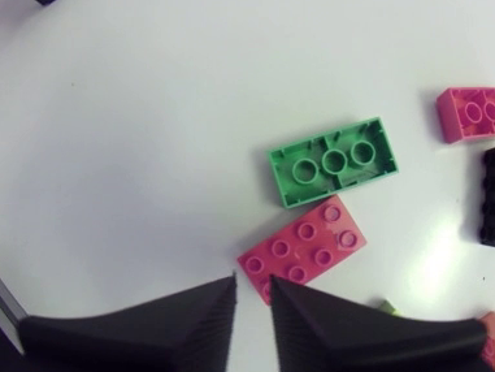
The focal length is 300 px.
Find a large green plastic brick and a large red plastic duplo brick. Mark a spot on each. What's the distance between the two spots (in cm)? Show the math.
Large green plastic brick: at (334, 160), depth ≈ 15.2 cm
Large red plastic duplo brick: at (304, 250), depth ≈ 15.1 cm
Difference in the image plane ≈ 5.0 cm
Depth difference = 15.2 − 15.1 = 0.1 cm
Total distance = √(difference in the image plane² + depth difference²) = √(5.0² + 0.1²) = 5.0 cm
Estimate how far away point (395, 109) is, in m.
0.16
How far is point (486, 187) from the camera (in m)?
0.15
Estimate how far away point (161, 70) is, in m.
0.18
